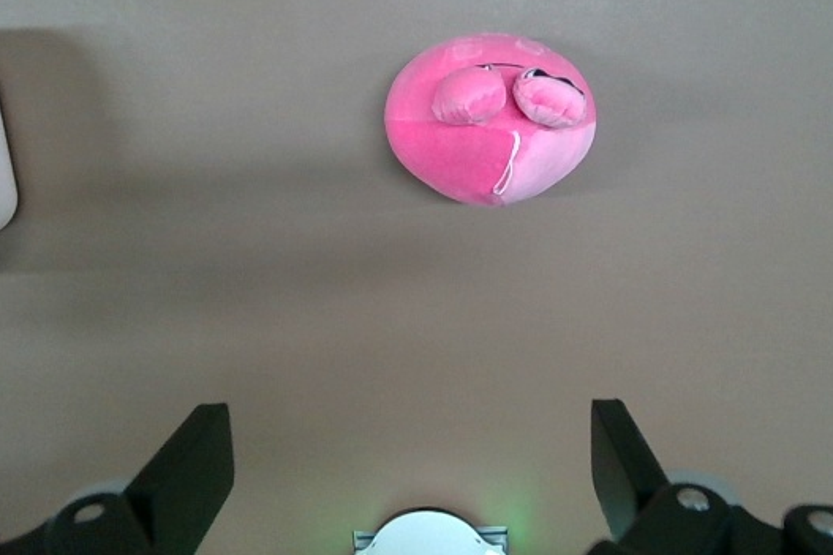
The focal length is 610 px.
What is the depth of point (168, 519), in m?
0.118
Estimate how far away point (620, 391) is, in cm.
69.1
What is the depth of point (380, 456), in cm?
71.4
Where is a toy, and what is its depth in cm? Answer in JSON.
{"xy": [489, 113], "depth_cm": 44.0}
